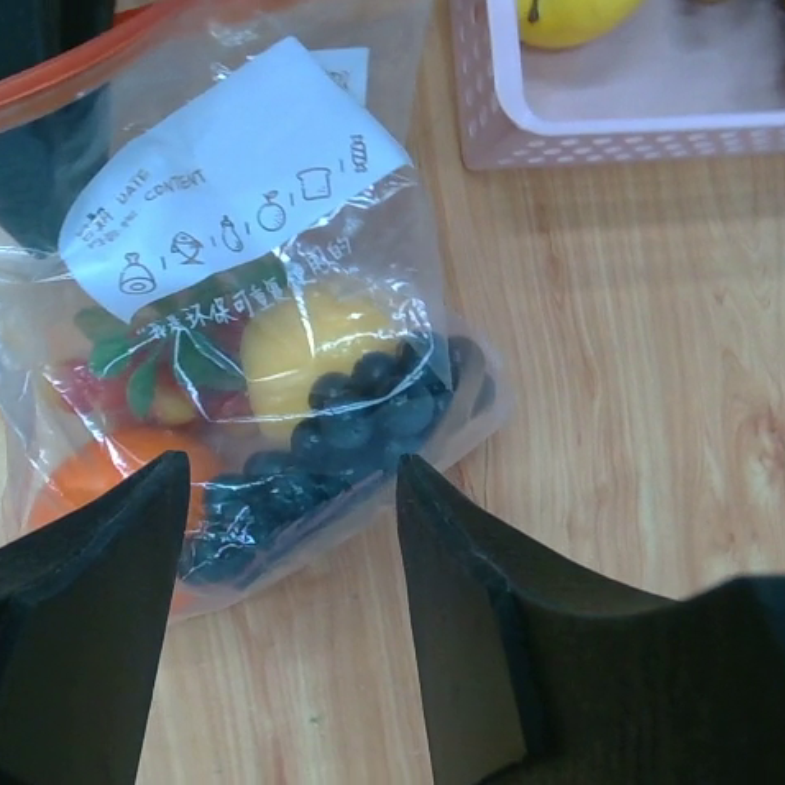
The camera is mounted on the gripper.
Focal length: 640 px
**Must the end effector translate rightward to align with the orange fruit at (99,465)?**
no

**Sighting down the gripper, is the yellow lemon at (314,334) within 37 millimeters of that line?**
yes

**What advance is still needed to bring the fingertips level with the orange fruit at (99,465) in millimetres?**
46 millimeters

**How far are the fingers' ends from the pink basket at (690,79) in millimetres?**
324 millimeters

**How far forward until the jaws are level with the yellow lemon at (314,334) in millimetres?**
62 millimeters

